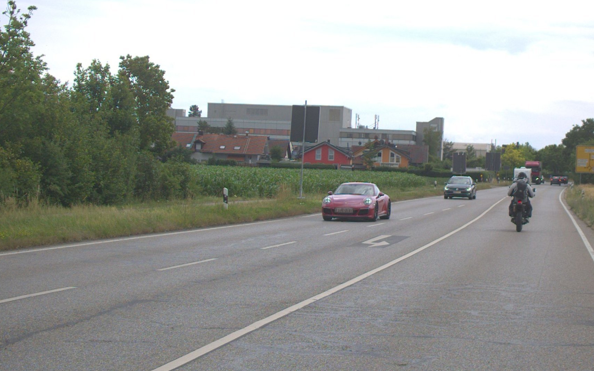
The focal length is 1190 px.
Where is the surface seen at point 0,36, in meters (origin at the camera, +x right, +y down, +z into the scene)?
(-10.08, -5.03, 40.45)

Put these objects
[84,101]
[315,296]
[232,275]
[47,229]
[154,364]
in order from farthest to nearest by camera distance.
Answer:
[84,101] > [47,229] > [232,275] > [315,296] > [154,364]

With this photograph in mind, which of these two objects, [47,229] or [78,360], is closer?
[78,360]

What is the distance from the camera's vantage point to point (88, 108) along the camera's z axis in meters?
49.7

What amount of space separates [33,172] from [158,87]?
54.0 ft

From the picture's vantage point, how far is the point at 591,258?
23066 millimetres

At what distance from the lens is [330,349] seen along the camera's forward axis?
10.3 m

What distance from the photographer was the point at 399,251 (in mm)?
23521

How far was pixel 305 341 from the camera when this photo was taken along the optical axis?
10670 millimetres

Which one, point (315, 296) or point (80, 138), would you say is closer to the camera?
point (315, 296)

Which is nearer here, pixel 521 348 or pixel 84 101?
pixel 521 348

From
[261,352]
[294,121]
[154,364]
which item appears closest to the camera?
[154,364]

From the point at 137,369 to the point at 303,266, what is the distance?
408 inches

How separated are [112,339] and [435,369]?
294 cm

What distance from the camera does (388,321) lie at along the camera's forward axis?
477 inches

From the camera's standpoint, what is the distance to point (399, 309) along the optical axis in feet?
43.9

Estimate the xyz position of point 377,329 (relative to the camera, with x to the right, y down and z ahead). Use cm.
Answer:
(79, 140, 1166)

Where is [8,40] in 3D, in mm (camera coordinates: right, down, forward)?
(-10064, -5026, 41451)

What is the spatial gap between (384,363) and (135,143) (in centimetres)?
4002

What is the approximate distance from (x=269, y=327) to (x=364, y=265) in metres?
8.43

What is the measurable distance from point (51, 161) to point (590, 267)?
24975 millimetres

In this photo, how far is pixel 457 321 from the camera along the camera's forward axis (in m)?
12.3

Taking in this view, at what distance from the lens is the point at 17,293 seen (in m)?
13.9
